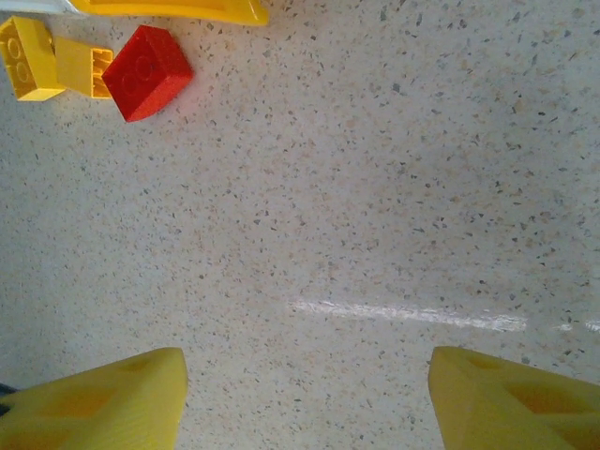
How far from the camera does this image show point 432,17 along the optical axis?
15.3 cm

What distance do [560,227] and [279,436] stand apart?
23.7 cm

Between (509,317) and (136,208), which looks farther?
(136,208)

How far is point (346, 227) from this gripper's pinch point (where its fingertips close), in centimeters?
11.5

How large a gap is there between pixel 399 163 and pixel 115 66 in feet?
0.564

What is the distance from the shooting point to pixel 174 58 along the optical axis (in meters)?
0.206

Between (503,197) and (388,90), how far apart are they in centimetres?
7.1

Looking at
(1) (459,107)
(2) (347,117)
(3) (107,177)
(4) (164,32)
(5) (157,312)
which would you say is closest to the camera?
(1) (459,107)

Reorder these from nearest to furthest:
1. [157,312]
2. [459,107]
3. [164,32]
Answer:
[459,107], [164,32], [157,312]

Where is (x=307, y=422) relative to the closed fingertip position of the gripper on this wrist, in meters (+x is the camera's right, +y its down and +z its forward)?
(0.003, 0.103, 0.166)

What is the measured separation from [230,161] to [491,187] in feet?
0.472

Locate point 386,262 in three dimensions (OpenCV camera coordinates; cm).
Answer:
(4.5, 1.8, 19.5)

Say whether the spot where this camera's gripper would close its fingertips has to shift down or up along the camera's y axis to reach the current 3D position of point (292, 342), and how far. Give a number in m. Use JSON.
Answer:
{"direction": "down", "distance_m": 0.041}

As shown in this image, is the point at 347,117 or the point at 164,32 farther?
the point at 164,32

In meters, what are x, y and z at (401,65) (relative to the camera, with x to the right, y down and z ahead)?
(0.045, -0.073, 0.164)

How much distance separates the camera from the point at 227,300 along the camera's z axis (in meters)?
0.261

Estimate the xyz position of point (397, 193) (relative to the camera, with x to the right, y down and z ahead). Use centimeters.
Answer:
(4.8, -1.7, 18.2)

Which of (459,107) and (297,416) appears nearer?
(459,107)

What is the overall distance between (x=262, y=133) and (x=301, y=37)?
54mm

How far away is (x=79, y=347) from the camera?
38.9 centimetres

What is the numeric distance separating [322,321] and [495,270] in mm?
103

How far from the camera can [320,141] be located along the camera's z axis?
193mm

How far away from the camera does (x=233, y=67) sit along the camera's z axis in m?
0.204

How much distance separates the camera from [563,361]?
0.168 meters

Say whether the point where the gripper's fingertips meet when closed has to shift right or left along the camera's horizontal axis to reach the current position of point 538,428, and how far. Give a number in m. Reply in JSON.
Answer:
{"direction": "right", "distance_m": 0.035}

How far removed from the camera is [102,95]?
0.247 meters

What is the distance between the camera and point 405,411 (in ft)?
0.713
